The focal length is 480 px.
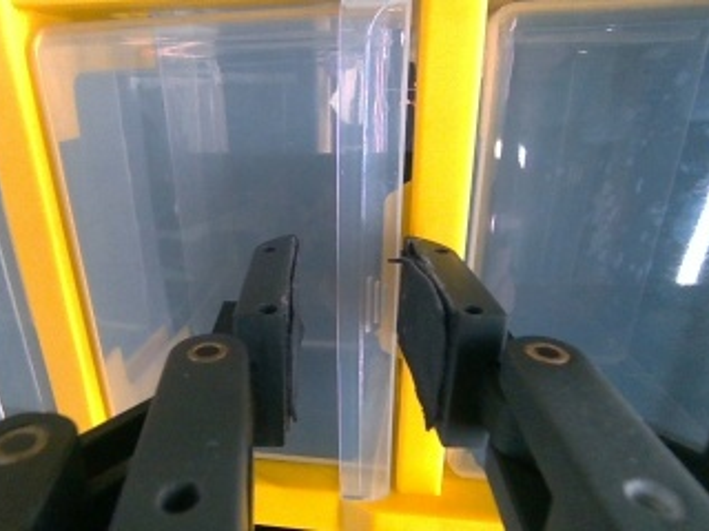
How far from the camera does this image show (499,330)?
0.074 meters

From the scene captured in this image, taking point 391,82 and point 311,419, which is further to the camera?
point 311,419

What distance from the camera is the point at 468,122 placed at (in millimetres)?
97

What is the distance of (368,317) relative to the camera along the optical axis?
0.105 m

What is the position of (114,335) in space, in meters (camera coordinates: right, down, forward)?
(-0.065, 0.019, 0.125)

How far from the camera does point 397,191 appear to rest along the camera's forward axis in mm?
102

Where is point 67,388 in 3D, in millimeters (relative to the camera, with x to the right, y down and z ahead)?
(-77, 33, 123)

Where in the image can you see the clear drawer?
[209,222]

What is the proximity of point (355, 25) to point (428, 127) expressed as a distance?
24mm

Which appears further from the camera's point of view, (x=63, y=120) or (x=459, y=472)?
(x=459, y=472)

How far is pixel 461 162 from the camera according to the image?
0.327ft

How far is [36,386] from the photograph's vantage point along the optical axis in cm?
12.3

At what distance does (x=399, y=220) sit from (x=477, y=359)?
36 mm

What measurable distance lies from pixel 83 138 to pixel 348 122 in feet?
0.208

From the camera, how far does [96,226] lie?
11.4 centimetres

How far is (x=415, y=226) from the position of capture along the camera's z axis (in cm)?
10.2

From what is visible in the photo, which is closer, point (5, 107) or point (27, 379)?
point (5, 107)

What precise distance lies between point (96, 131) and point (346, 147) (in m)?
0.060
